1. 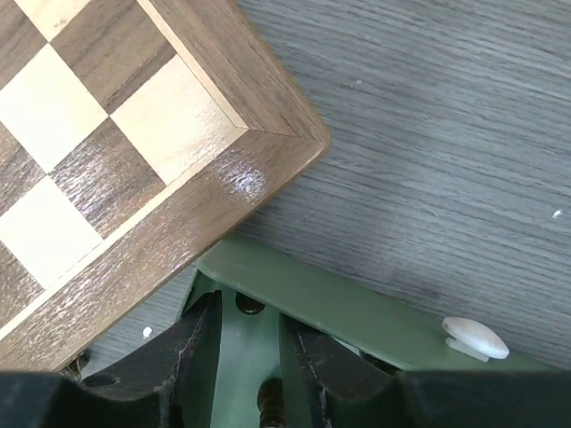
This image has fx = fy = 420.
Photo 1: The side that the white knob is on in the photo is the right.
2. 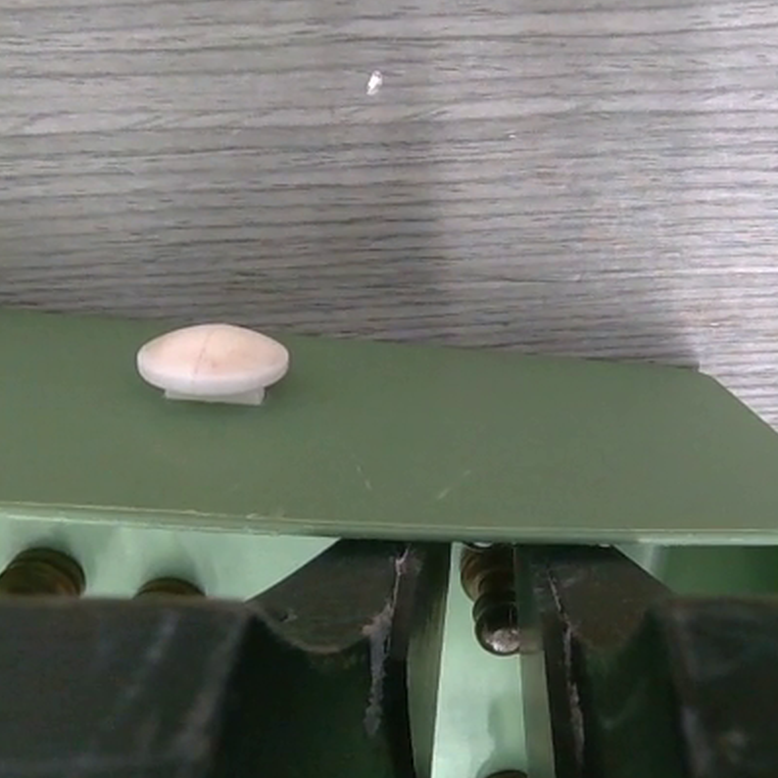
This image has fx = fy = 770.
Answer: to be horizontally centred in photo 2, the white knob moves right.
